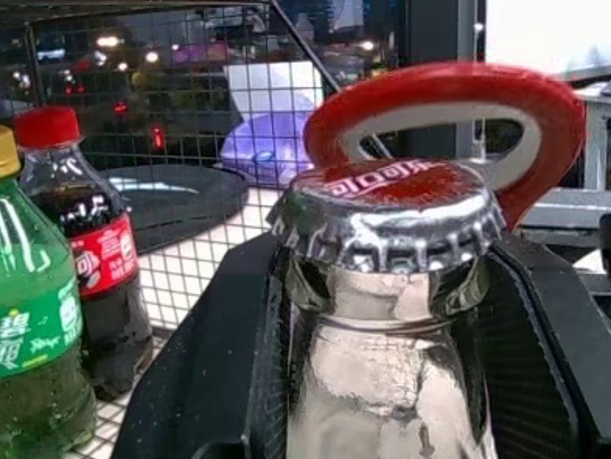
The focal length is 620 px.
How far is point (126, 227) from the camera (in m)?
0.33
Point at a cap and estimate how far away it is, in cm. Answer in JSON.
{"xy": [408, 213], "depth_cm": 6.9}
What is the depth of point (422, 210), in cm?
6.9
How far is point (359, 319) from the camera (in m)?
0.07
